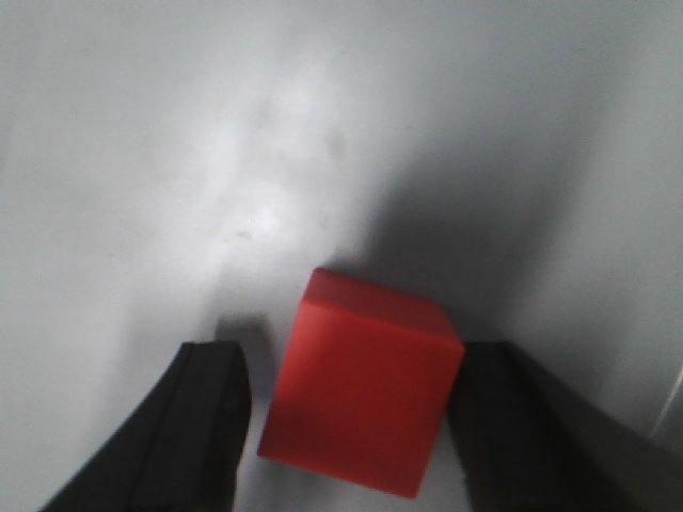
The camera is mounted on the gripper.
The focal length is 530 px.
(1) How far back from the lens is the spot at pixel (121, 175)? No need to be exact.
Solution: Roughly 146 mm from the viewpoint.
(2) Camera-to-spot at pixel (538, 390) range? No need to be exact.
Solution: 97 mm.
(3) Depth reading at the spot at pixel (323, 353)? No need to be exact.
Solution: About 105 mm.
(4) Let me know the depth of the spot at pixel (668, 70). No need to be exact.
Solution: Maybe 139 mm.
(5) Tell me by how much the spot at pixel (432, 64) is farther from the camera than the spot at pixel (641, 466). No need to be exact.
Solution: Depth difference is 66 mm.
